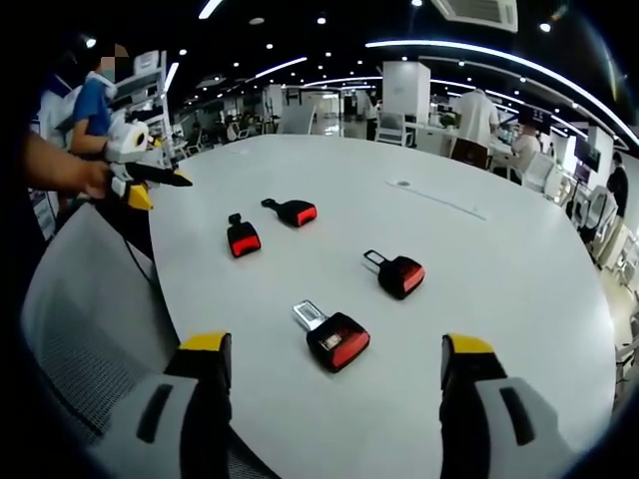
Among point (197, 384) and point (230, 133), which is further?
point (230, 133)

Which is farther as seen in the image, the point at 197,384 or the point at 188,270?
the point at 188,270

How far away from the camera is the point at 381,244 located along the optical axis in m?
0.336

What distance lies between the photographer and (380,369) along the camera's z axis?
17.7 cm

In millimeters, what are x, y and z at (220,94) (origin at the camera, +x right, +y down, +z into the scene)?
(-3475, -4900, 4880)

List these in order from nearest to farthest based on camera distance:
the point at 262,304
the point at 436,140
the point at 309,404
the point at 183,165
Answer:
the point at 309,404 < the point at 262,304 < the point at 183,165 < the point at 436,140

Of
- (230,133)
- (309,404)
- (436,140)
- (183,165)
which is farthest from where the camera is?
(230,133)

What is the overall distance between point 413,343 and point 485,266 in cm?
20.2

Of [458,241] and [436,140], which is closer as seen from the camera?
[458,241]

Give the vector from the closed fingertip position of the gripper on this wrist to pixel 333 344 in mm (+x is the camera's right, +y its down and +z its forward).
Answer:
(2, 29, 53)

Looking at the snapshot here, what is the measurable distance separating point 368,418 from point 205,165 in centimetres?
120.1

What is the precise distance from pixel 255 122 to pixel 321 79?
2744mm

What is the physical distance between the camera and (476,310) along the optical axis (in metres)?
0.218

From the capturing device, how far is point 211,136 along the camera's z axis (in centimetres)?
476.4

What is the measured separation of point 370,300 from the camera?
0.248m

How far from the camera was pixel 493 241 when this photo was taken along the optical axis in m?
0.334

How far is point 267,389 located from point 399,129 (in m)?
3.266

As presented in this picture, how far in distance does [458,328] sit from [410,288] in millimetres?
81

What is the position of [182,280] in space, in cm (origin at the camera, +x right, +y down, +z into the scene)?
(-23.1, 5.6, 27.6)

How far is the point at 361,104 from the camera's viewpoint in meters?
4.927

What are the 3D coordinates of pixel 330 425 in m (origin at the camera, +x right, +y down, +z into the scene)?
(0.003, 0.156, 0.133)

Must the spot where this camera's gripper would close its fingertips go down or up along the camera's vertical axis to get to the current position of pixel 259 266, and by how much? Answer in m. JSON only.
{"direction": "up", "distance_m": 0.030}

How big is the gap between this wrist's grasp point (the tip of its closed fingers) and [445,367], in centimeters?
7.1

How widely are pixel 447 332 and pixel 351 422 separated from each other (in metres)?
0.145

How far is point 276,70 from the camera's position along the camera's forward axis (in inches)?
192.01

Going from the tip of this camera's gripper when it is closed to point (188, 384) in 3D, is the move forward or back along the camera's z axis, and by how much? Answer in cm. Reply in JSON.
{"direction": "back", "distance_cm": 6.8}

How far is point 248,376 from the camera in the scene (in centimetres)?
17.0
